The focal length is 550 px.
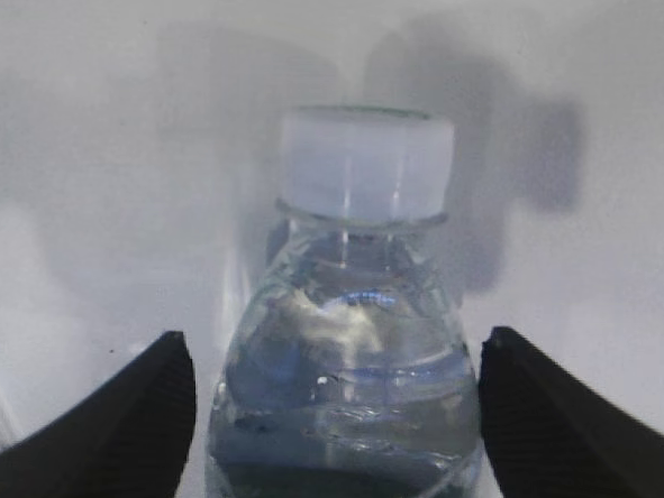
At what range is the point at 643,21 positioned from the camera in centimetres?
11.9

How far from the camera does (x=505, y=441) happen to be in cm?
10.5

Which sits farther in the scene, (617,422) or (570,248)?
(570,248)

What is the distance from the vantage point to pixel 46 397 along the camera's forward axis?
0.510 feet

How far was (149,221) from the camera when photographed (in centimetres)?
13.8

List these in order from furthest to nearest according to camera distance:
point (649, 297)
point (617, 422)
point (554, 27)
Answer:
point (649, 297) → point (554, 27) → point (617, 422)

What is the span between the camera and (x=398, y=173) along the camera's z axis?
0.432ft

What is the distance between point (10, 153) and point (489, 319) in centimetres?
12.5

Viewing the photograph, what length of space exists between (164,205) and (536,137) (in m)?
0.09

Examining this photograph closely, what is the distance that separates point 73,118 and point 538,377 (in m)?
0.11

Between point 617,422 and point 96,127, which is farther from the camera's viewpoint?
point 96,127

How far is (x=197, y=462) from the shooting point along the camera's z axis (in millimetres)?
163

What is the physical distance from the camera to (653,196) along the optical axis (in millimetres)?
132

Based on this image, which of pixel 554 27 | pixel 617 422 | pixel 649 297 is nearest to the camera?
pixel 617 422

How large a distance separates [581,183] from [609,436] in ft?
0.24

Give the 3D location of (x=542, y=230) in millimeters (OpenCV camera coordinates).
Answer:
(52, -5, 136)

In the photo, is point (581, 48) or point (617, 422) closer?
point (617, 422)

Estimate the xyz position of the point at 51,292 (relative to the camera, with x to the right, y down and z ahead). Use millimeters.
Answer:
(-72, 11, 145)

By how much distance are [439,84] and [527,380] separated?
0.223ft

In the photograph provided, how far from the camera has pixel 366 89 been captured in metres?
0.12

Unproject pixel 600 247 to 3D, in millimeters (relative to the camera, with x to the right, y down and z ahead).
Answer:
(67, 0, 137)

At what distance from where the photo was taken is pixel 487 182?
0.13 meters

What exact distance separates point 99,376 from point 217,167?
0.07m
